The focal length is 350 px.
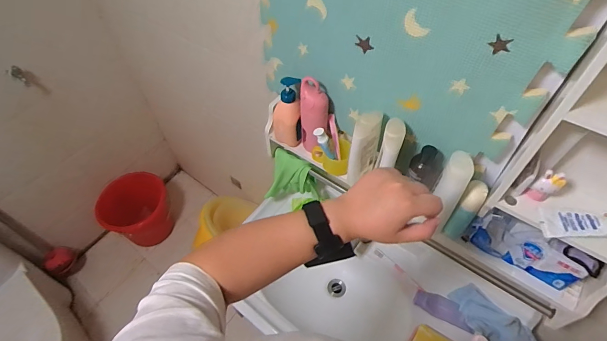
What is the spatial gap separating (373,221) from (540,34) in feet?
1.092

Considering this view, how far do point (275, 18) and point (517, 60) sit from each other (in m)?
0.474

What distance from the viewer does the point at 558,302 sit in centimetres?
72.6

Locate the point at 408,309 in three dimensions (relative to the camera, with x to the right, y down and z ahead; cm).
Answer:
(30.8, 40.7, 105.8)

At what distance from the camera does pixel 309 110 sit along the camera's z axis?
81.0 cm

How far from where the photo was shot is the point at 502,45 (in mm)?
507

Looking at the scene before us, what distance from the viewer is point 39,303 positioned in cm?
141.2

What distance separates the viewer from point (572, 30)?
462 millimetres

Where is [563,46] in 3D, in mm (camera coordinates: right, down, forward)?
(336, -162, 465)

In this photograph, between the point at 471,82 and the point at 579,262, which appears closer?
the point at 471,82

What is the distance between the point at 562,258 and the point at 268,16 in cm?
74.5

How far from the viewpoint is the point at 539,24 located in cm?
46.0

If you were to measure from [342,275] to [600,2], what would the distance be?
3.121 ft

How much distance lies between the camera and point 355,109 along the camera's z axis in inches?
31.18

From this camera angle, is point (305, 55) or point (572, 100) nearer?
point (572, 100)

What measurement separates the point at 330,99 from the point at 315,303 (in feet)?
2.335

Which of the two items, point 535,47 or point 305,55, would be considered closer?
point 535,47

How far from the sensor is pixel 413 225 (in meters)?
0.431

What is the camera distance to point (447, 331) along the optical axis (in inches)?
38.68

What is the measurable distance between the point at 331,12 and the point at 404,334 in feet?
2.950

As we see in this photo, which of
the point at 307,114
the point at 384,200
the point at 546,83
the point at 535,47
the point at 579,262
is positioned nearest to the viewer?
the point at 384,200

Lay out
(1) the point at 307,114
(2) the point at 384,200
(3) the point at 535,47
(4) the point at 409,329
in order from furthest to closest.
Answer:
1. (4) the point at 409,329
2. (1) the point at 307,114
3. (3) the point at 535,47
4. (2) the point at 384,200

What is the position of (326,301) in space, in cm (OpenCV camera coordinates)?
(7.7, 43.5, 118.4)
